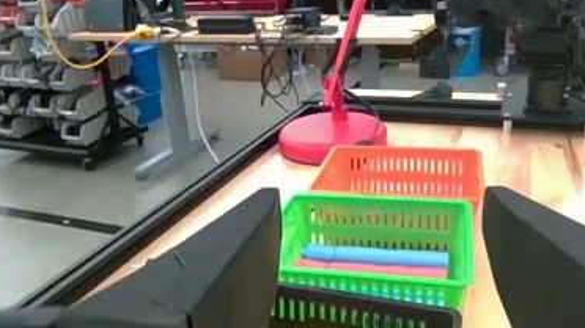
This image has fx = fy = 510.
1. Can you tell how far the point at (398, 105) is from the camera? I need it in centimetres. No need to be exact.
80 cm
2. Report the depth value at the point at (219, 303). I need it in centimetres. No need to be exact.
7 cm
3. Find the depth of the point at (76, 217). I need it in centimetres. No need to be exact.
253 cm
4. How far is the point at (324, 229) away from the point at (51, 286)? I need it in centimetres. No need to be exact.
22 cm
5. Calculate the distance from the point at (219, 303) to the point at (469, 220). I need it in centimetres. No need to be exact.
33 cm
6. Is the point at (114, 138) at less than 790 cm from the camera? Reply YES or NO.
YES
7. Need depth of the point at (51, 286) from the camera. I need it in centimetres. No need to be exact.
43 cm
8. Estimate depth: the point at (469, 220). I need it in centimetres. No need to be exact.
37 cm
